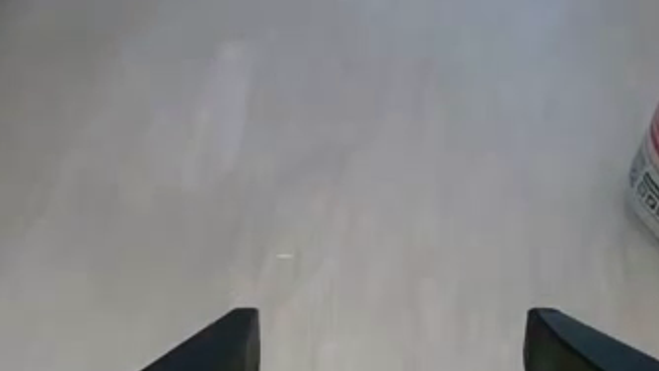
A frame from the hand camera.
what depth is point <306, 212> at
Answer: 0.238m
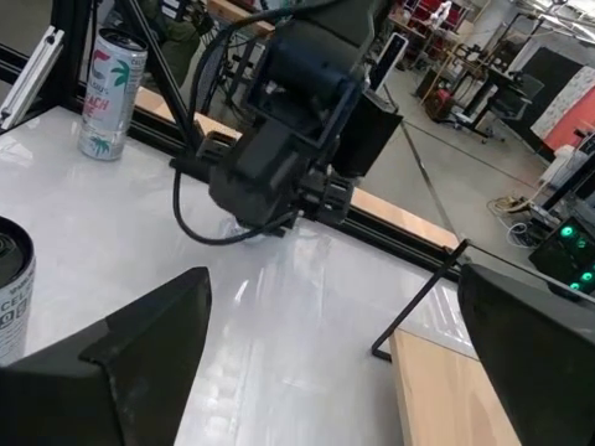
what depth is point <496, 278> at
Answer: 0.096m
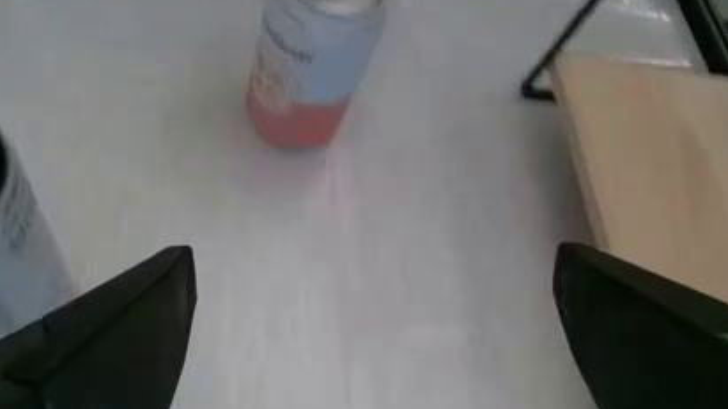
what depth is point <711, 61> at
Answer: 0.544m
